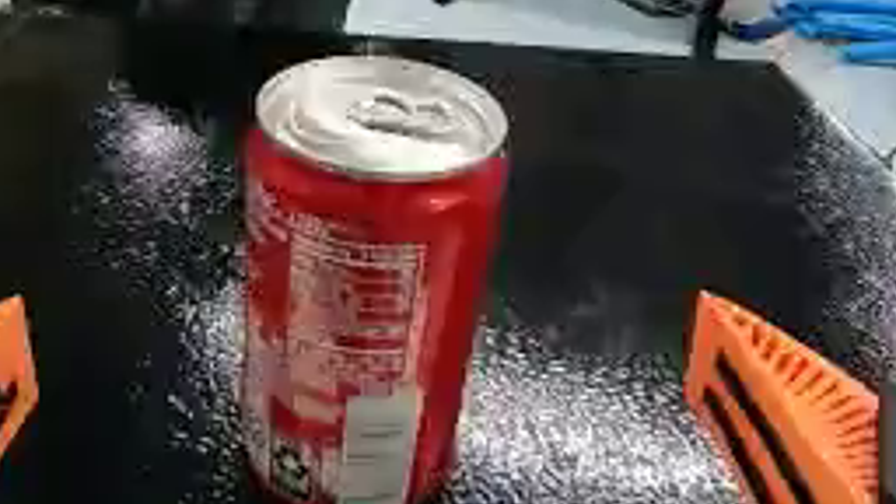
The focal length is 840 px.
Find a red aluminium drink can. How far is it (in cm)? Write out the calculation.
Location: (376, 348)
Edges: (244, 288), (482, 292)
Span in pixels = sqrt((482 - 244)^2 + (292 - 288)^2) = 238 px
Real span: about 5.5 cm
Distance = focal length * real span / span in pixels = 840 * 5.5 / 238 = 19.4 cm
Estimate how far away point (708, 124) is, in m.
0.430
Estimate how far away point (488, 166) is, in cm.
17.6
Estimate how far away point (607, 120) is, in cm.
42.4
